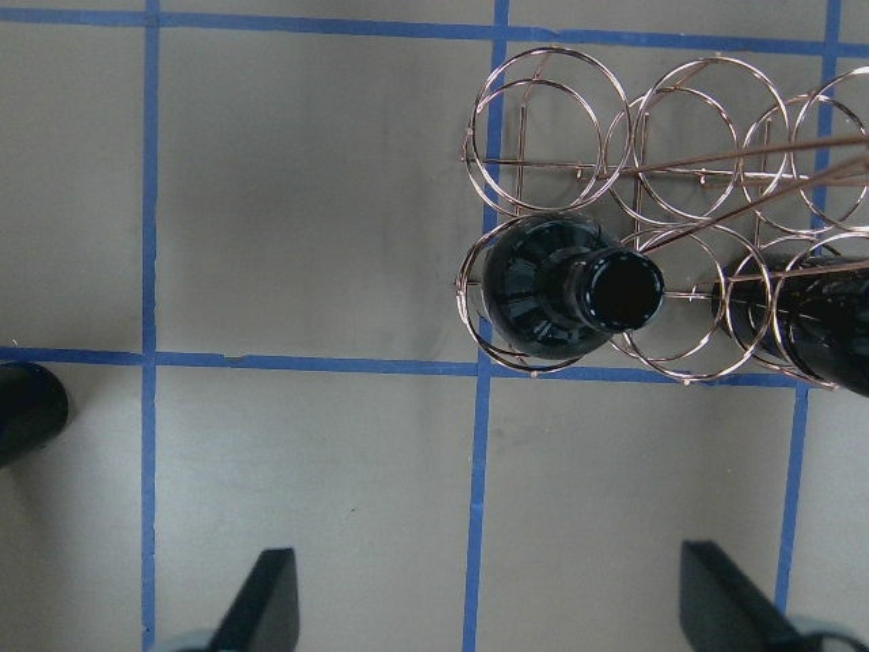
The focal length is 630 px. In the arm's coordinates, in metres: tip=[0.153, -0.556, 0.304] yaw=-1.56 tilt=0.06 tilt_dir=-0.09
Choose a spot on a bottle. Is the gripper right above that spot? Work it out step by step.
Bottle: at (565, 288)
Going straight down, the gripper lands at: (453, 391)
Error right in the picture ≈ 0.037 m
Error up in the picture ≈ 0.070 m
Picture right, in the arm's axes = (cos(yaw), sin(yaw)) = (cos(-1.56), sin(-1.56)) = (0.011, -1.000)
Picture up, in the arm's axes = (-sin(yaw), cos(yaw)) = (1.000, 0.011)
Move = error right × picture right + error up × picture up = 0.037 × (0.011, -1.000) + 0.070 × (1.000, 0.011) = (0.070, -0.036) m
Goal = tip + move = (0.153, -0.556) + (0.070, -0.036) = (0.223, -0.592) m
Length of the move = √(0.070² + (-0.036)²) = 0.079 m
Lined up (within 0.02 m)? 0.079 ≥ 0.02, so no
